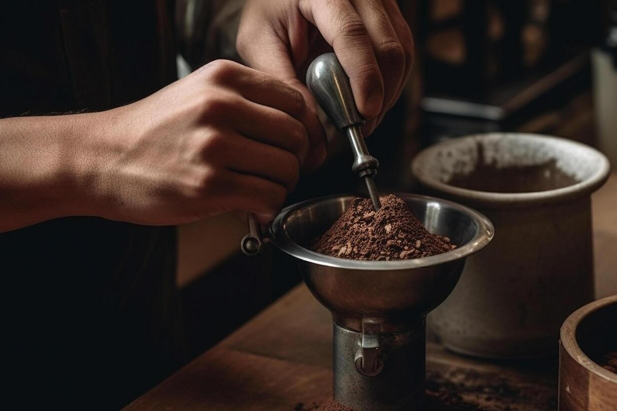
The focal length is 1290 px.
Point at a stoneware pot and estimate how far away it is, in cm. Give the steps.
Position in the image: (521, 240)
Endpoints: (509, 358), (523, 133)
Span in pixels = sqrt((523 - 509)**2 + (358 - 133)**2) = 225 px
Actual span ~ 12.4 cm
Distance from the camera = focal length * actual span / span in pixels = 1290 * 12.4 / 225 = 71.1 cm
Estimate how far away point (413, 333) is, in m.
0.632
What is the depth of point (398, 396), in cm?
63.6
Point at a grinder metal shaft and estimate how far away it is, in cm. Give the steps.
Position in the image: (342, 115)
Endpoints: (320, 56), (378, 208)
Span in pixels = sqrt((378 - 320)**2 + (208 - 56)**2) = 163 px
Actual span ~ 8.1 cm
Distance from the camera = focal length * actual span / span in pixels = 1290 * 8.1 / 163 = 64.1 cm
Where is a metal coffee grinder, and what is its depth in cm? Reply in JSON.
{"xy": [375, 286], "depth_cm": 59.4}
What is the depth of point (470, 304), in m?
0.710
